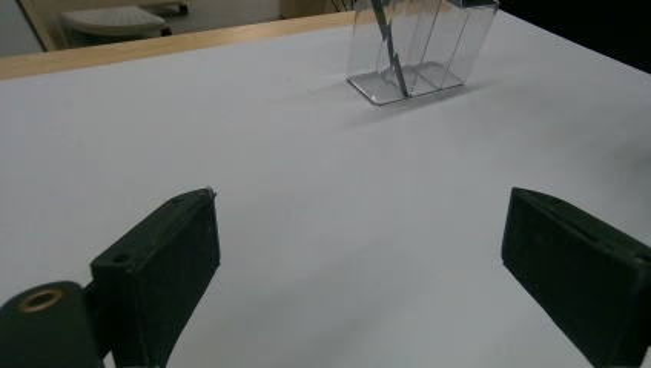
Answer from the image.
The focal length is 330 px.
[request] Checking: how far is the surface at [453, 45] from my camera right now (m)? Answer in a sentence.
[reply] The image puts the surface at [453, 45] at a depth of 0.315 metres.
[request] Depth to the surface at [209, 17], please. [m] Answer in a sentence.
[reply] The camera is separated from the surface at [209, 17] by 1.904 metres.
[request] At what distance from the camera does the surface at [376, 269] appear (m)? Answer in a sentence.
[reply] The camera depth at the surface at [376, 269] is 0.199 metres.
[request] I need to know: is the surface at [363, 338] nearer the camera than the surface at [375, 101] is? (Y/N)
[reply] Y
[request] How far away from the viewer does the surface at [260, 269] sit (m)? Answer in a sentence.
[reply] The distance from the camera to the surface at [260, 269] is 0.192 metres.
